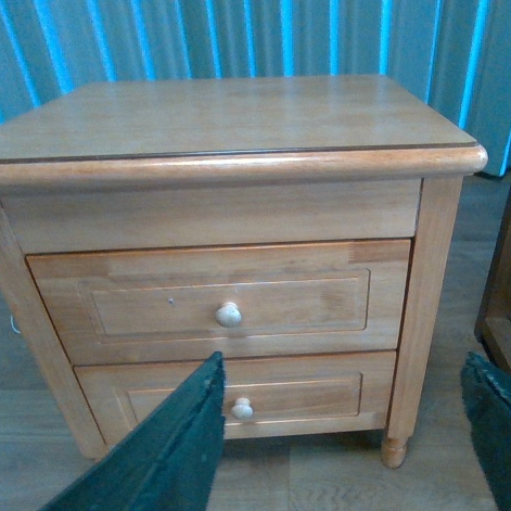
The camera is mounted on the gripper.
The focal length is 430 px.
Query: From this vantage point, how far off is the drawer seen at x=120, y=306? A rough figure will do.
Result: approx. 17in
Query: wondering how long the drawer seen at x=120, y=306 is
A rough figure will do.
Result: approx. 14in
